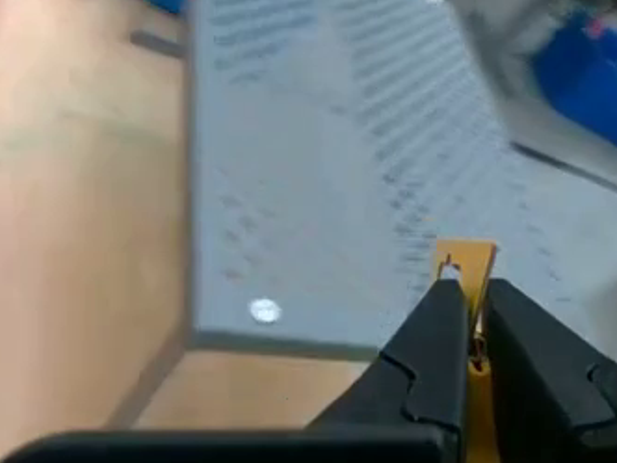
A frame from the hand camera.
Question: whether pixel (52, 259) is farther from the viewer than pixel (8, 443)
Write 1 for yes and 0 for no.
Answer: 1

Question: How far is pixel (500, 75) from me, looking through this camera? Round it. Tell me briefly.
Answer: It's roughly 3.05 m from the lens.

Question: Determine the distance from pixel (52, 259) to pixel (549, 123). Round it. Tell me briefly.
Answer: That's roughly 3.10 m.

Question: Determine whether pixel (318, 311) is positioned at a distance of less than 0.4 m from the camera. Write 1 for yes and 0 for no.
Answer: 1

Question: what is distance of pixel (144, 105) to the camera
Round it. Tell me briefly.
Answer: 0.44 m or so.

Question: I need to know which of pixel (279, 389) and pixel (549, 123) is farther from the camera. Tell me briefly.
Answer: That's pixel (549, 123).

